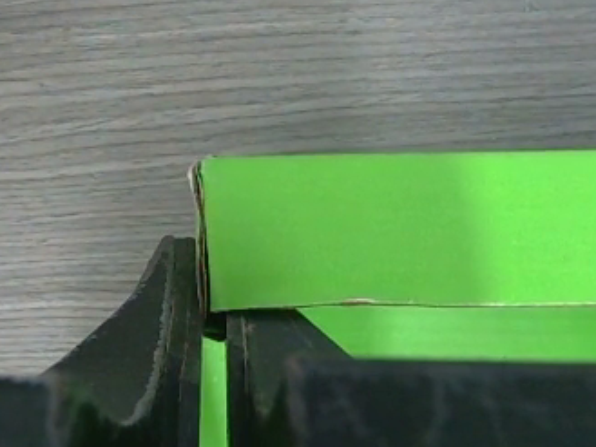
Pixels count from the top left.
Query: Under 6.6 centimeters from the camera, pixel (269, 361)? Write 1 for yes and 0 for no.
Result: 0
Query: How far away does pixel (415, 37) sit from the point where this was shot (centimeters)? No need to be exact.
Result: 19 centimeters
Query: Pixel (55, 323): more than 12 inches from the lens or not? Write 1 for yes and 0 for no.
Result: 0
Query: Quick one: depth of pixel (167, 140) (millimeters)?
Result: 190 millimeters
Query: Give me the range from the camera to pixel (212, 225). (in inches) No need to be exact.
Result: 4 inches
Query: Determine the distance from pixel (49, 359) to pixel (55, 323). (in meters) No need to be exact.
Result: 0.01 meters
